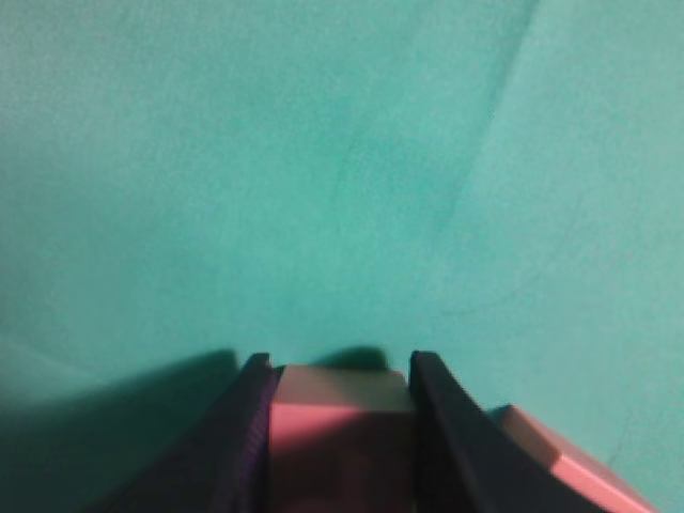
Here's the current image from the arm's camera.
Going straight from the spot at x=42, y=497 to the held cube located at x=340, y=429 covers 8.8 cm.
The held cube located at x=340, y=429 appears at a camera distance of 9.9 cm.
The range from the camera to the spot at x=535, y=413 is 13.6 cm.
Judging by eye, the spot at x=300, y=154 is 13.4 cm from the camera.
